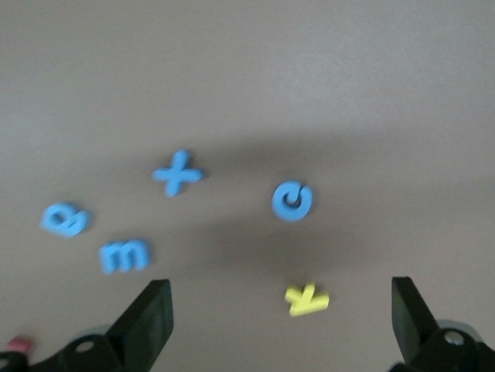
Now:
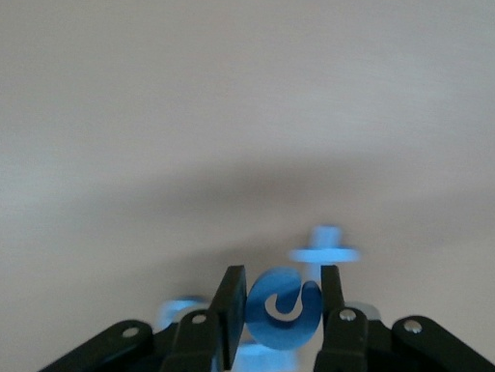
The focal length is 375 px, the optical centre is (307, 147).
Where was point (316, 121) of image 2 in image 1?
[216, 63]
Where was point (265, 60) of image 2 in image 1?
[179, 10]
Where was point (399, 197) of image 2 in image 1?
[278, 130]
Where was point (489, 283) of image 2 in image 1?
[343, 204]
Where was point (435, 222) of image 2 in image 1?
[305, 153]
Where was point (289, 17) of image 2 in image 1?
out of view
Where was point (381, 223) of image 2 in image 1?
[262, 150]
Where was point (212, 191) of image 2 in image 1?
[131, 113]
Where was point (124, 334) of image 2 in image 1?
on the gripper
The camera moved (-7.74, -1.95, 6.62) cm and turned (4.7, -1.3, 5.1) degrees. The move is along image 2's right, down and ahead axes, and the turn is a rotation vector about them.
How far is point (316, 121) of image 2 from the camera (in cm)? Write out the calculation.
In image 1: (216, 63)
Lens distortion: small
Corrected for the turn = (216, 63) rotated by (-4.7, 1.3, -5.1) degrees = (221, 103)
Parallax in x = 221 - 316 = -95 px
Pixels from centre = 221 - 307 = -86 px
Depth = (focal length · move right - pixels from centre · move ahead) / parallax = (375 · (-7.74) - (-86) · 6.62) / (-95) = (-2902.5 - (-569.32)) / (-95) = -2333.18 / (-95) = 24.6 cm
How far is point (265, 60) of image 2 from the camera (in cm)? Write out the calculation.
In image 1: (179, 10)
Lens distortion: small
Corrected for the turn = (179, 10) rotated by (-4.7, 1.3, -5.1) degrees = (182, 56)
Parallax in x = 182 - 265 = -83 px
Pixels from centre = 182 - 307 = -125 px
Depth = (focal length · move right - pixels from centre · move ahead) / parallax = (375 · (-7.74) - (-125) · 6.62) / (-83) = (-2902.5 - (-827.5)) / (-83) = -2075 / (-83) = 25.0 cm
